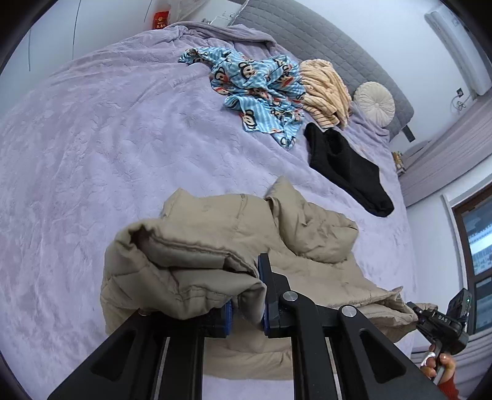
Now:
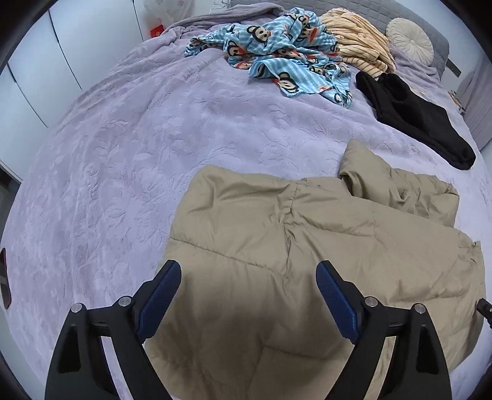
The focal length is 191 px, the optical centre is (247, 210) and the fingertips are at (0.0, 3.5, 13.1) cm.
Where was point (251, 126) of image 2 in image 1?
[213, 147]
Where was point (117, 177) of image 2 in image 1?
[103, 152]
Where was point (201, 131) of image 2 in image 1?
[177, 139]
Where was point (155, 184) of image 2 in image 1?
[135, 169]
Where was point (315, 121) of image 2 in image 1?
[259, 155]
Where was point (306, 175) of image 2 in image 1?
[242, 192]
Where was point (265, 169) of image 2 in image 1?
[215, 181]
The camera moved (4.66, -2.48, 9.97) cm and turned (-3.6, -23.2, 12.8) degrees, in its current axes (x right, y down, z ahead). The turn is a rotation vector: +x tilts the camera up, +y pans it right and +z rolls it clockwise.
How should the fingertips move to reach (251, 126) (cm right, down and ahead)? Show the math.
Match in image 1: (213, 147)
Lens distortion: too large to triangulate
Depth ≈ 28.0 cm
Right of the camera ≈ 0.6 cm
Down from the camera ≈ -13.3 cm
From the fingertips = (right, down, depth) - fingertips = (0.6, -13.3, 28.0) - (0.0, 3.5, 13.1) = (0.6, -16.8, 14.9) cm
Between the fingers? no
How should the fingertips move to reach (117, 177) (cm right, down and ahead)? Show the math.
Match in image 1: (103, 152)
Lens distortion: too large to triangulate
Depth ≈ 24.6 cm
Right of the camera ≈ -20.4 cm
Down from the camera ≈ -5.3 cm
From the fingertips = (right, down, depth) - fingertips = (-20.4, -5.3, 24.6) - (0.0, 3.5, 13.1) = (-20.4, -8.8, 11.5) cm
Between the fingers? no
